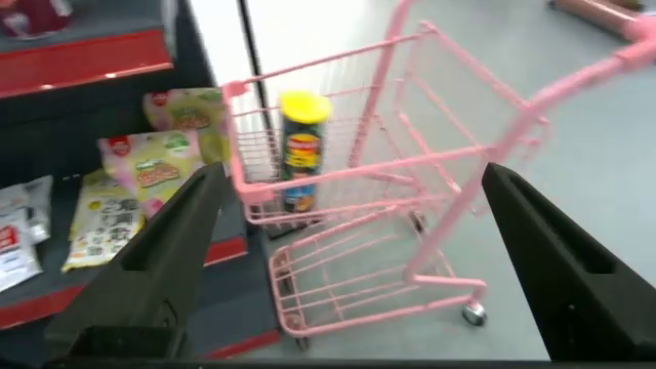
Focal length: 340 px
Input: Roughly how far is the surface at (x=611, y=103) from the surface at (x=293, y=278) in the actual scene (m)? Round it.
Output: 1.99 m.
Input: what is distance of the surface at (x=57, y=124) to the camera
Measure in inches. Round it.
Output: 27 in.
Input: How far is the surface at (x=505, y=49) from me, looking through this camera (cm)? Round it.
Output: 232 cm.
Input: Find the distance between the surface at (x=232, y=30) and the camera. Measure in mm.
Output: 2140 mm.
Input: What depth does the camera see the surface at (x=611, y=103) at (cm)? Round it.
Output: 184 cm.
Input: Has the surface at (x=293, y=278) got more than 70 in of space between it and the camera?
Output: No.
